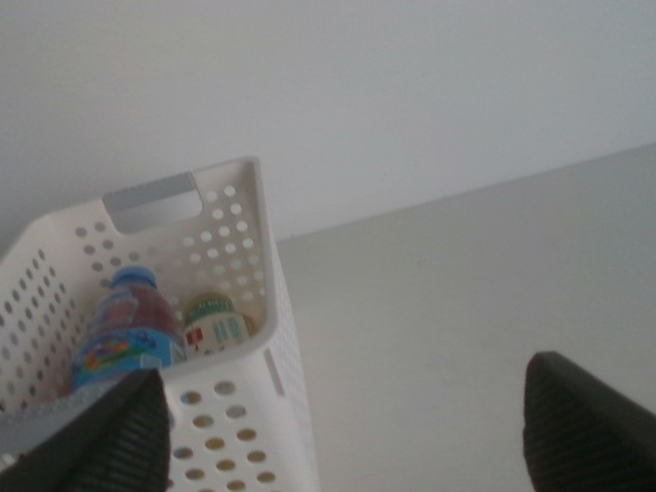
Question: Is the green-white label @ 217,324 nearer the camera than the dustbin @ 235,260 is?
Answer: Yes.

Question: Is the blue-capped bottle @ 127,335 nearer the camera than the spot at 125,209 is?
Answer: Yes.

Question: Is the spot at 198,241 nearer the camera than the spot at 629,386 is?
Answer: No.

